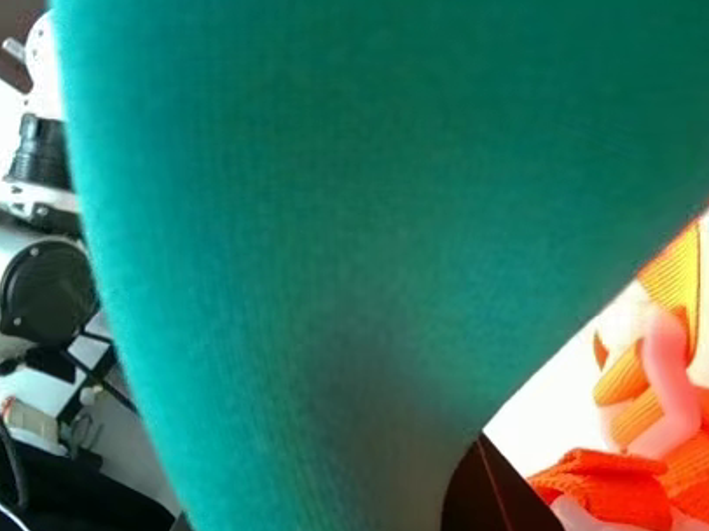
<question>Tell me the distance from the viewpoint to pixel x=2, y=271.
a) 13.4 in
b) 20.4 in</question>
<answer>a</answer>
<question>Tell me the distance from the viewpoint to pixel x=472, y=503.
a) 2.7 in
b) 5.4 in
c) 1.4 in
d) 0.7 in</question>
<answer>a</answer>
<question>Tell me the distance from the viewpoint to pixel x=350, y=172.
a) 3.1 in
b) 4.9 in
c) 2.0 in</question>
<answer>c</answer>
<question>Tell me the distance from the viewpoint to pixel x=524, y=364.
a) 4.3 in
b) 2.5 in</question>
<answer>b</answer>
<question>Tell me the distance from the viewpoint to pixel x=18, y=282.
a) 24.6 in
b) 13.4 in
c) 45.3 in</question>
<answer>b</answer>
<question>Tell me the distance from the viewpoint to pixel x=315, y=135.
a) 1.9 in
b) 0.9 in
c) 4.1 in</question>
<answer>a</answer>
